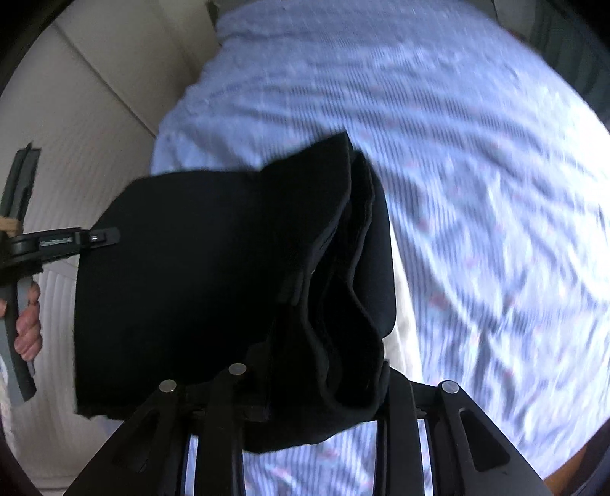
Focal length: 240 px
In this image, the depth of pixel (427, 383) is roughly 196 millimetres.
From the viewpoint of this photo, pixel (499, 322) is 191 millimetres away.
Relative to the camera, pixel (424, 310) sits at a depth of 215 millimetres.
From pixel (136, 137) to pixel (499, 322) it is 1554 millimetres.
